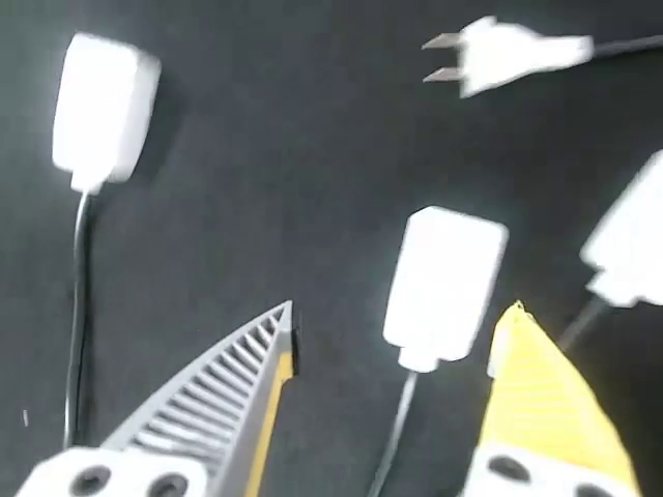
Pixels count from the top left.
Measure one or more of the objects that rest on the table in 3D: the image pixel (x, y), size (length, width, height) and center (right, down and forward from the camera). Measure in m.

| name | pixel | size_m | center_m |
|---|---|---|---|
| white power adapter | [449, 263] | [0.060, 0.037, 0.018] | [0.042, 0.016, 0.181] |
| white power adapter | [107, 93] | [0.071, 0.040, 0.023] | [-0.097, -0.060, 0.199] |

